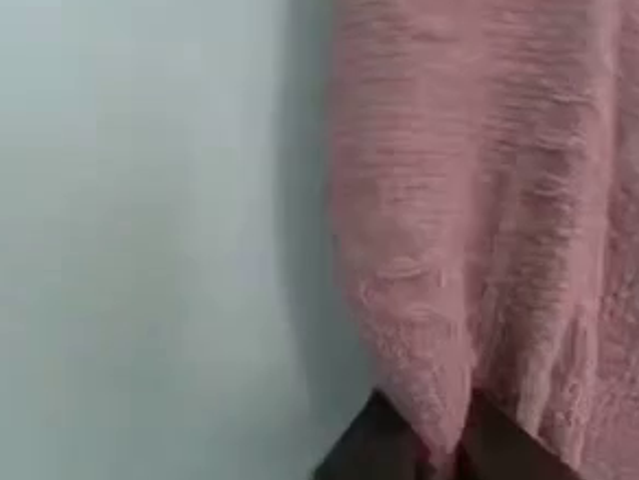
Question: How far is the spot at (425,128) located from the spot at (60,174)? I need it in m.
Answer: approximately 0.051 meters

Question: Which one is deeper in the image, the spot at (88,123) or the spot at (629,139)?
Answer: the spot at (629,139)

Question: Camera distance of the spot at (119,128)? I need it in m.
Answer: approximately 0.097 meters

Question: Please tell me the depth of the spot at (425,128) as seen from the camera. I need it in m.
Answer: approximately 0.106 meters

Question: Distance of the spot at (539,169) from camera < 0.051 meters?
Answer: no

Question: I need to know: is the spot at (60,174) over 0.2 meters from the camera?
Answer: no

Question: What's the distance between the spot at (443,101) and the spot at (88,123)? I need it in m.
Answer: approximately 0.050 meters

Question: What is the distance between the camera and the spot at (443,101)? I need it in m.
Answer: approximately 0.107 meters

